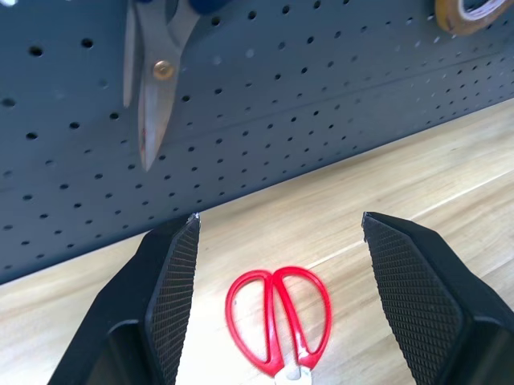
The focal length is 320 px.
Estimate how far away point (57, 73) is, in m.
0.162
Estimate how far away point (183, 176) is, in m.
0.267
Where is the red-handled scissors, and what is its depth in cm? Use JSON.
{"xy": [307, 358], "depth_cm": 23.7}
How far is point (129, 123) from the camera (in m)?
0.204
